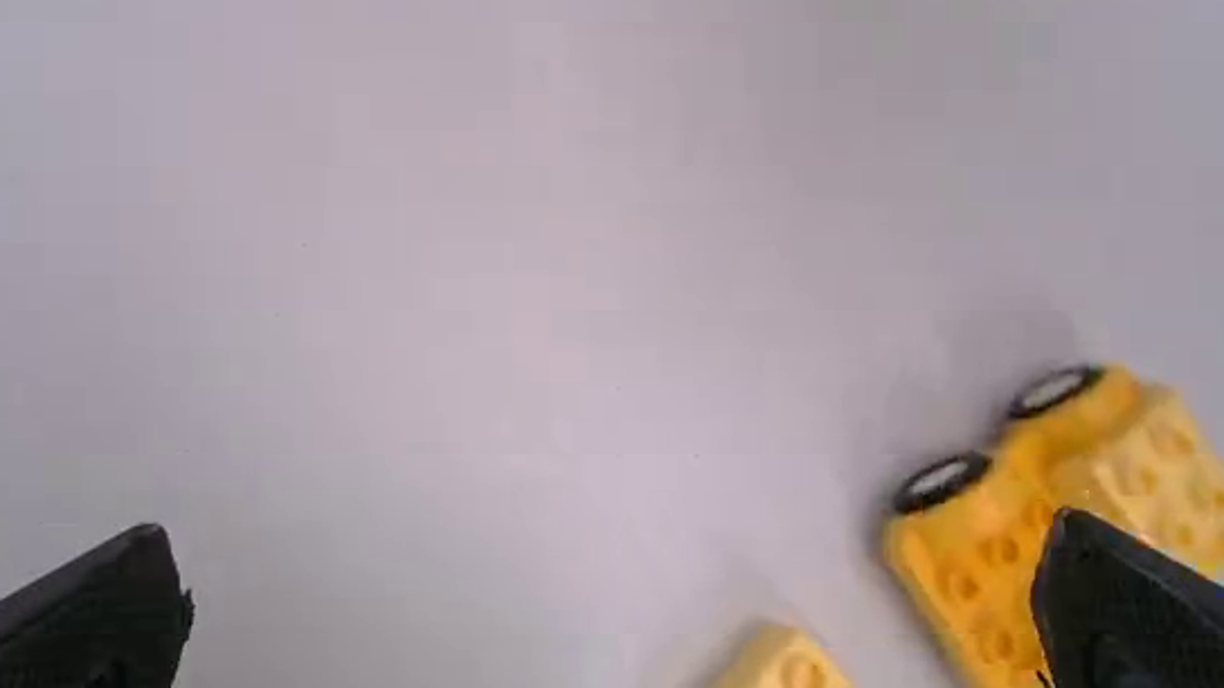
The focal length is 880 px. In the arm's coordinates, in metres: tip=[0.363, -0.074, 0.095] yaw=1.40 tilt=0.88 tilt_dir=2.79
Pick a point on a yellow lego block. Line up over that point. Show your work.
Yellow lego block: pixel (1153, 475)
Where the gripper would land: (495, 595)
Offset right in the image ≈ 0.164 m
Offset up in the image ≈ 0.027 m
Image right, in the arm's axes = (cos(yaw), sin(yaw)) = (cos(1.40), sin(1.40)) = (0.170, 0.985)
Image up, in the arm's axes = (-sin(yaw), cos(yaw)) = (-0.985, 0.170)
Move = offset right · image right + offset up · image up = 0.164 · (0.170, 0.985) + 0.027 · (-0.985, 0.170) = (0.001, 0.166) m
New position = tip + move = (0.363, -0.074) + (0.001, 0.166) = (0.364, 0.092) m
Distance to move = √(0.001² + 0.166²) = 0.166 m
Already lined up (within 0.02 m)? 0.166 ≥ 0.02, so no
